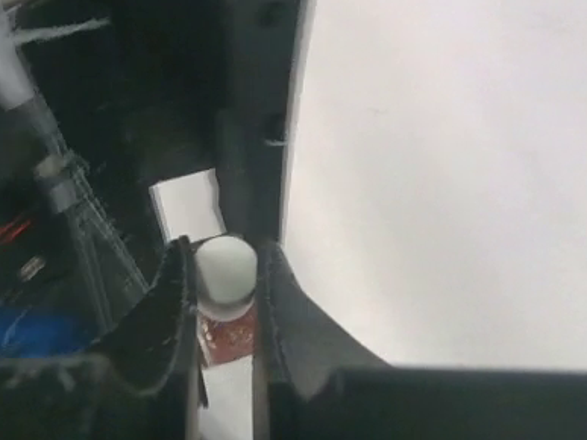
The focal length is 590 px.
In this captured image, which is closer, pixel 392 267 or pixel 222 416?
pixel 222 416

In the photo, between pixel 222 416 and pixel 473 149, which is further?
pixel 473 149

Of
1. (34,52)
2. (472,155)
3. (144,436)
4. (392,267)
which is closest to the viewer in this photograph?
(144,436)

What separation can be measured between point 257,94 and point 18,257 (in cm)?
44.7

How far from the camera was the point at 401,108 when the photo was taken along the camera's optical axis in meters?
0.571

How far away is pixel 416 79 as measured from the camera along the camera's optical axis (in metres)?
0.581

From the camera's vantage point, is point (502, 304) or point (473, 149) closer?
point (502, 304)

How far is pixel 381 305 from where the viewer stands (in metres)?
0.505

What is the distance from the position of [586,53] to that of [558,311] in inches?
10.03

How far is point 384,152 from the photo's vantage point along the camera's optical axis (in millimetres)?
555

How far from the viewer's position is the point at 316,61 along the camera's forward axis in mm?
595

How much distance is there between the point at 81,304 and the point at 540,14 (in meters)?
0.522

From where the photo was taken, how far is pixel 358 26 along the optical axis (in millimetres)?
608

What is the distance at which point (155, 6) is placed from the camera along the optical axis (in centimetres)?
13.6

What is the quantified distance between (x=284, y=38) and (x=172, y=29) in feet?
0.092

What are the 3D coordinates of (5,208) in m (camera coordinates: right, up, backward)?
(-0.273, 0.010, -0.536)

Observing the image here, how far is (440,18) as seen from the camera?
0.605 metres

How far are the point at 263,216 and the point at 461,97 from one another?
17.60 inches

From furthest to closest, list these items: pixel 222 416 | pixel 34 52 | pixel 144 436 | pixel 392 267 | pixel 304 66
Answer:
pixel 304 66
pixel 392 267
pixel 222 416
pixel 34 52
pixel 144 436

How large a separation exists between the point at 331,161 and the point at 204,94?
40.3cm

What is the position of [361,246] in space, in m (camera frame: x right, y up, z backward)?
(0.058, -0.022, -0.524)

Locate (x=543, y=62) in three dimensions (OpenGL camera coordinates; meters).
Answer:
(0.238, 0.151, -0.580)

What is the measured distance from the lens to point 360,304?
19.93 inches
